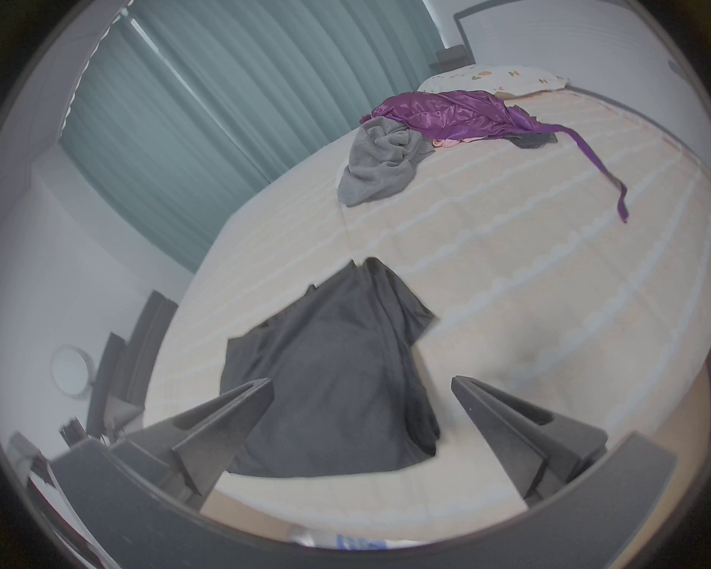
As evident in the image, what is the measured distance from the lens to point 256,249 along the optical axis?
1.748 ft

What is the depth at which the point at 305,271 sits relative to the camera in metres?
0.34

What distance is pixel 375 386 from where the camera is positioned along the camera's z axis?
0.16 meters

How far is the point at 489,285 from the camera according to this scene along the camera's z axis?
16.9 centimetres

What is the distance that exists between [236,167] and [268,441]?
1836 millimetres

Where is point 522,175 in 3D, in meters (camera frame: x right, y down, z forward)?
(0.252, -0.166, 0.216)

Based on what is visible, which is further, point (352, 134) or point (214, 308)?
point (352, 134)

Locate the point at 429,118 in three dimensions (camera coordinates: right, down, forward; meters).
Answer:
(0.159, -0.359, 0.329)

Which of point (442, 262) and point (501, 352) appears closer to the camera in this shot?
point (501, 352)

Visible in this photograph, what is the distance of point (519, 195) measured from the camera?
0.20 metres

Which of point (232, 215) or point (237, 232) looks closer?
point (237, 232)

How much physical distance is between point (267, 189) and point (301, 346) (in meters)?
1.25

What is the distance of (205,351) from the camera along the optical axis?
0.38 metres

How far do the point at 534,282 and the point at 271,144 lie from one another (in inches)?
68.09

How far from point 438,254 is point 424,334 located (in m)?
0.10

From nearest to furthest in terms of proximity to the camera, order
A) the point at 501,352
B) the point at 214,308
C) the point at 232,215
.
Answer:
the point at 501,352 < the point at 214,308 < the point at 232,215

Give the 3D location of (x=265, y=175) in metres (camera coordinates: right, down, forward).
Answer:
(-0.746, -0.905, 1.418)

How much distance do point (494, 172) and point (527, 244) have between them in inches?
6.34

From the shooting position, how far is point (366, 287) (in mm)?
226

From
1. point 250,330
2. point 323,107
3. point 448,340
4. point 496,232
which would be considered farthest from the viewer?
point 323,107

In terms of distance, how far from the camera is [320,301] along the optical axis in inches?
9.93

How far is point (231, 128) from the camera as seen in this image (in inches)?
42.18

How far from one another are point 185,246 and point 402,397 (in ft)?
8.62
